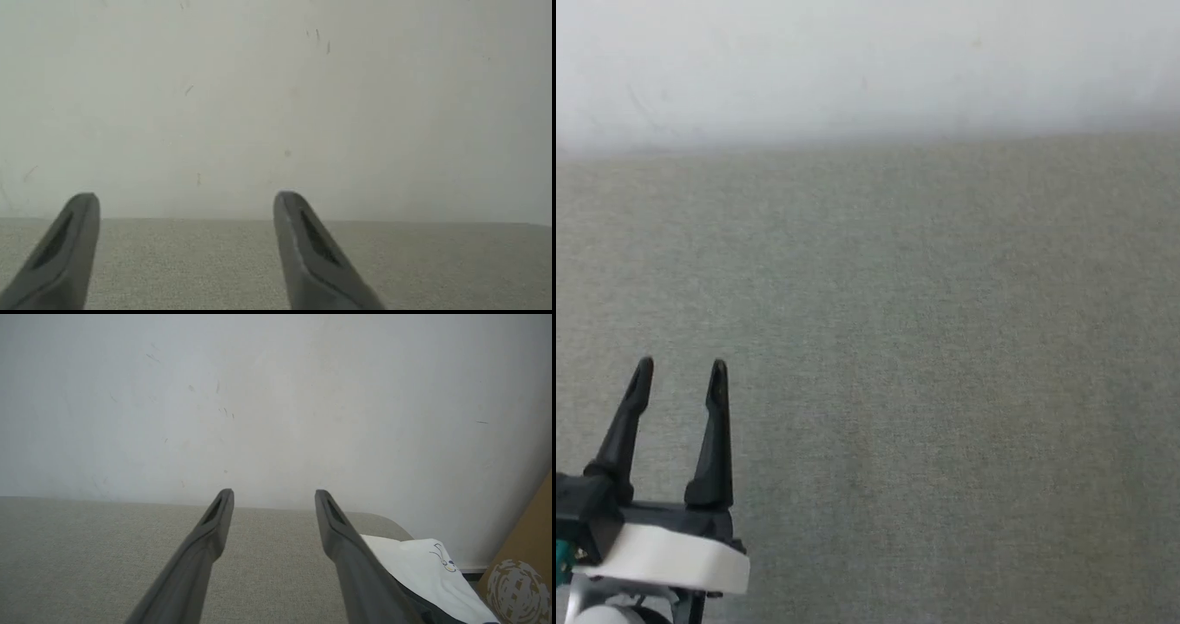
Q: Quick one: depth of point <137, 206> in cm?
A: 61.8 cm.
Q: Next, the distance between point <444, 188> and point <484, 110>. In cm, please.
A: 13.8 cm.
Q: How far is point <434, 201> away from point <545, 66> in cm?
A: 26.3 cm.
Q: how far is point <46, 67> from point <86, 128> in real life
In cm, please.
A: 9.2 cm.
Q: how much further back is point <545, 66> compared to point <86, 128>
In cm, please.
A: 19.4 cm.
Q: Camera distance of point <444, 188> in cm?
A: 78.6 cm.
